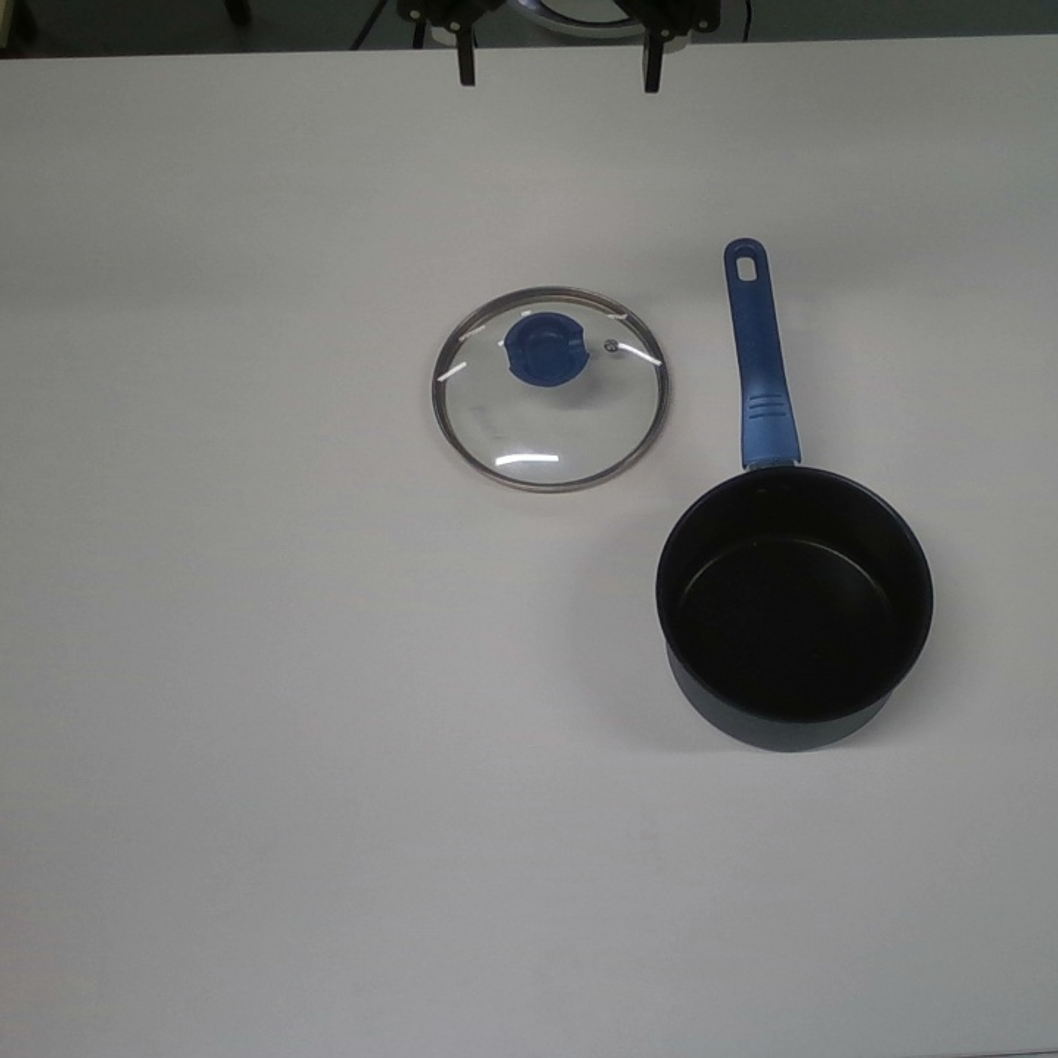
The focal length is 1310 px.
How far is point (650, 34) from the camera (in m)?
0.63
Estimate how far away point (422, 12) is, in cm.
61.2
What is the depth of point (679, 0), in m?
0.63
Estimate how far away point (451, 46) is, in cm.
64.1
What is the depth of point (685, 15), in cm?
63.1
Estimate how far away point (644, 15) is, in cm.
62.3
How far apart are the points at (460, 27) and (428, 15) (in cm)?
1.6
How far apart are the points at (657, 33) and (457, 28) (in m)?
0.10
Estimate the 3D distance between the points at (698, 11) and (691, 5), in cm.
0.5
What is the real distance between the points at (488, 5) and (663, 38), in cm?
8.6
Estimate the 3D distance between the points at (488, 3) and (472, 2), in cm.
1.0
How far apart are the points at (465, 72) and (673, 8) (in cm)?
10.9
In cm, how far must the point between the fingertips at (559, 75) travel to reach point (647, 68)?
4.8
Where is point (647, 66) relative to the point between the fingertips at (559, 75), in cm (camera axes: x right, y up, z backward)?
4.6, -0.1, 1.7
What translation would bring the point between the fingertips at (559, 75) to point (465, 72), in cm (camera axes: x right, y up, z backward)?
-4.4, -0.5, 2.0
